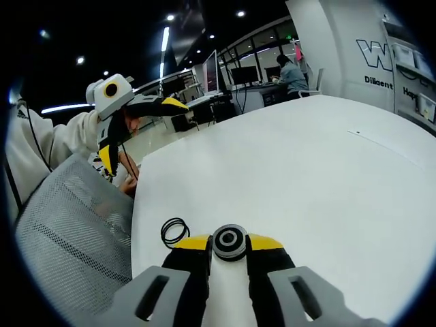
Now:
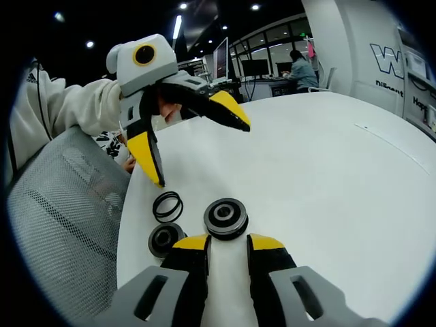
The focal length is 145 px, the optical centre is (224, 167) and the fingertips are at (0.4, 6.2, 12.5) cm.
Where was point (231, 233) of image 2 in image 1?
[235, 256]
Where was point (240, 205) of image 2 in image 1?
[242, 229]
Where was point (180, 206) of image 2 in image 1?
[187, 232]
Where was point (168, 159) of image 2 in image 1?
[166, 177]
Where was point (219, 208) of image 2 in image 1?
[224, 234]
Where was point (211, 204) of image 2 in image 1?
[217, 230]
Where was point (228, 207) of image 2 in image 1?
[232, 233]
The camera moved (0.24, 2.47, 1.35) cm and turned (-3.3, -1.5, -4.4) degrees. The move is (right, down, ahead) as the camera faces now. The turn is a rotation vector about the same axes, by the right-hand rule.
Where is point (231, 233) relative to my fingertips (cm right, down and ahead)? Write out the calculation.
In image 1: (235, 256)
Lens distortion: too large to triangulate
Estimated depth ≈ 11.9 cm
Right of the camera ≈ 0.7 cm
Down from the camera ≈ 5.9 cm
From the fingertips = (right, down, depth) - fingertips = (0.7, 5.9, 11.9) - (0.4, 6.2, 12.5) = (0.3, -0.3, -0.6) cm
Between the fingers? yes
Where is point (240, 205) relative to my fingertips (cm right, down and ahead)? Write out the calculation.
In image 1: (242, 229)
Lens distortion: too large to triangulate
Estimated depth ≈ 13.7 cm
Right of the camera = (x - centre x) * depth / focal length = (240 - 224) * 13.7 / 145 = 1.5 cm
Down from the camera = (y - centre y) * depth / focal length = (205 - 167) * 13.7 / 145 = 3.6 cm
From the fingertips = (right, down, depth) - fingertips = (1.5, 3.6, 13.7) - (0.4, 6.2, 12.5) = (1.1, -2.6, 1.2) cm
Between the fingers? no
